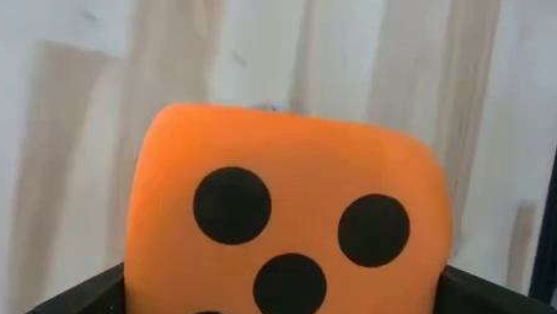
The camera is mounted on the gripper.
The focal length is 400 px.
Is the separation between the orange die and the tool tip below 0.4 inches? Yes or no?
Answer:
no
